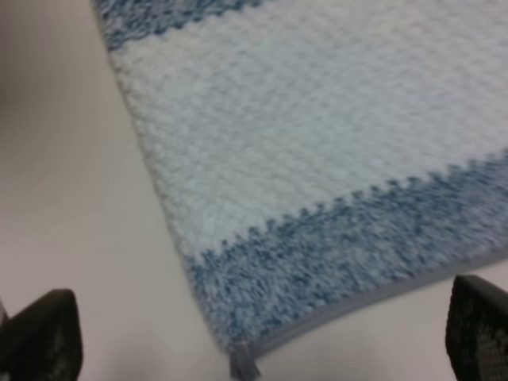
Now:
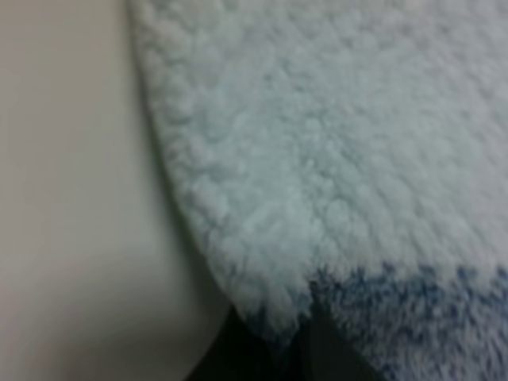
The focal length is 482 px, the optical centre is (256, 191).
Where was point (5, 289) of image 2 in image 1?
[85, 282]
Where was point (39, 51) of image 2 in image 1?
[67, 165]
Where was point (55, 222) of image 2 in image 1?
[98, 242]
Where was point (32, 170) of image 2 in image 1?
[81, 220]
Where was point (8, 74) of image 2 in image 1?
[57, 180]
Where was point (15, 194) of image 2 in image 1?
[76, 234]
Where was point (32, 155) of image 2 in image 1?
[79, 213]
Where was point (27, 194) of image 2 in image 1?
[82, 232]
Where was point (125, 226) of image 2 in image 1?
[131, 234]
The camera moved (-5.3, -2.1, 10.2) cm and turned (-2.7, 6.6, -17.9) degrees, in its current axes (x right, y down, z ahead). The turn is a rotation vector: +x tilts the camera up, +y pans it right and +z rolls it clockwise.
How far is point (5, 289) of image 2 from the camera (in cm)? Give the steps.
In image 1: (85, 282)
Lens distortion: small
Corrected for the turn = (85, 282) rotated by (2.7, -6.6, 17.9) degrees = (4, 195)
Disparity in y = 195 - 289 = -94 px
Pixels from centre = 195 - 191 = 4 px
Depth = (focal length * move down - pixels from centre * move ahead) / disparity = (482 * (-2.1) - 4 * 10.2) / (-94) = (-1012.2 - 40.8) / (-94) = -1053 / (-94) = 11.2 cm
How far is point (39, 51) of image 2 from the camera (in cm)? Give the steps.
In image 1: (67, 165)
Lens distortion: small
Corrected for the turn = (67, 165) rotated by (2.7, -6.6, 17.9) degrees = (21, 71)
Disparity in y = 71 - 51 = 20 px
Pixels from centre = 71 - 191 = -120 px
Depth = (focal length * move down - pixels from centre * move ahead) / disparity = (482 * (-2.1) - (-120) * 10.2) / 20 = (-1012.2 - (-1224)) / 20 = 211.8 / 20 = 10.6 cm
